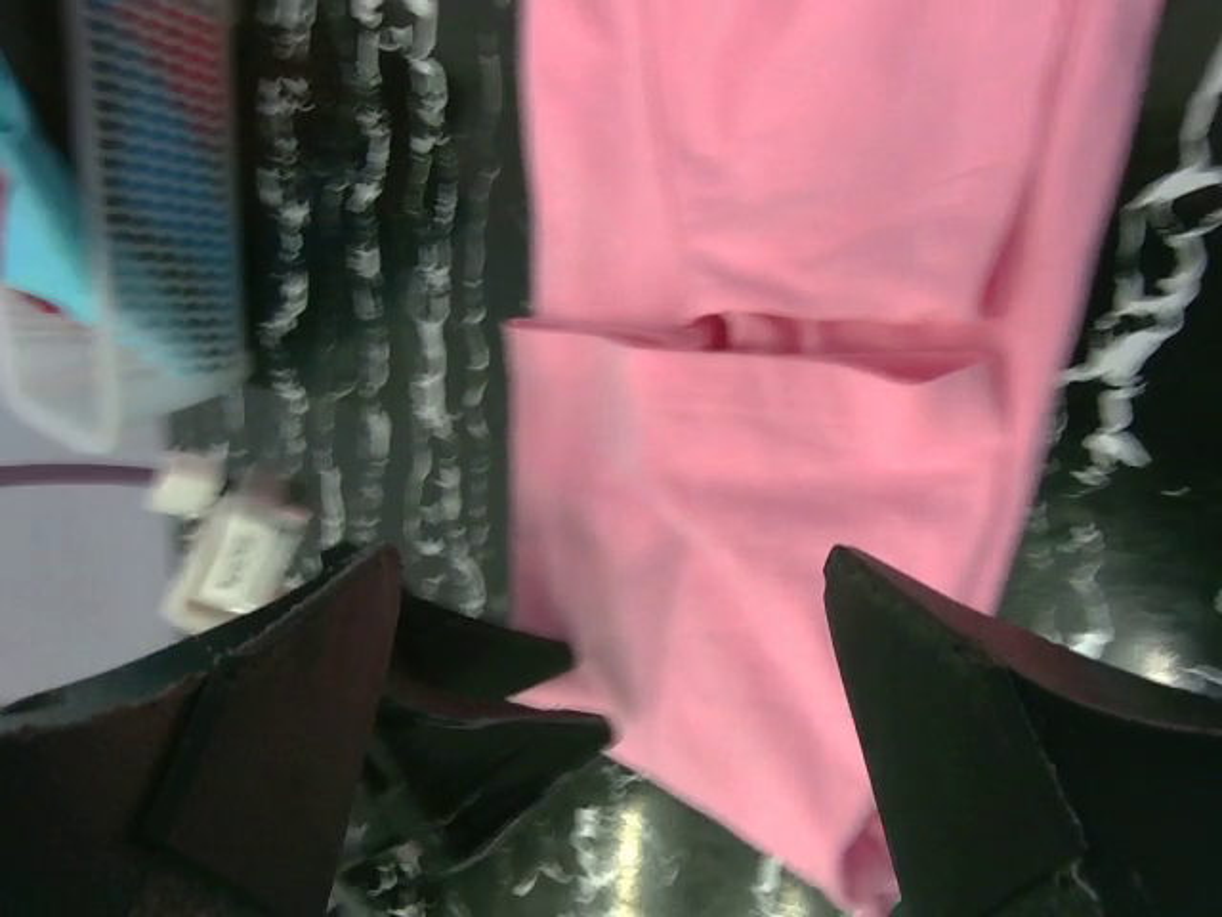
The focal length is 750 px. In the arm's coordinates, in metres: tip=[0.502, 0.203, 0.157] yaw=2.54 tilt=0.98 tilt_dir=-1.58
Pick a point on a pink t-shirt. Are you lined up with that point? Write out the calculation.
Pink t-shirt: at (802, 478)
Where the gripper would land if it went straight down: (866, 487)
Offset right in the image ≈ -0.023 m
Offset up in the image ≈ 0.001 m
Image right, in the arm's axes = (cos(yaw), sin(yaw)) = (cos(2.54), sin(2.54)) = (-0.824, 0.566)
Image up, in the arm's axes = (-sin(yaw), cos(yaw)) = (-0.566, -0.824)
Move = offset right × image right + offset up × image up = -0.023 × (-0.824, 0.566) + 0.001 × (-0.566, -0.824) = (0.018, -0.014) m
Goal = tip + move = (0.502, 0.203) + (0.018, -0.014) = (0.520, 0.189) m
Length of the move = √(0.018² + (-0.014)²) = 0.023 m
Lined up (within 0.02 m)? 0.023 ≥ 0.02, so no
